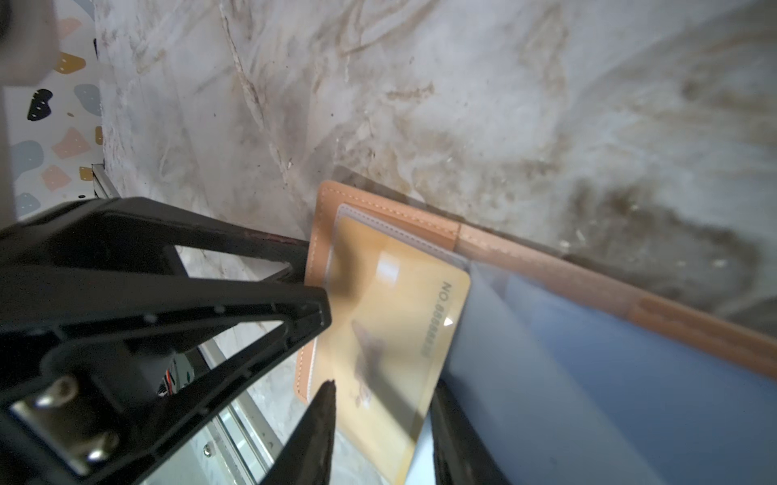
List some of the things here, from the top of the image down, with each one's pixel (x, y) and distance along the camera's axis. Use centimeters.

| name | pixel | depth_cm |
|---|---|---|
| brown leather wallet | [439, 222] | 8.8 |
| gold plastic card | [396, 306] | 9.4 |

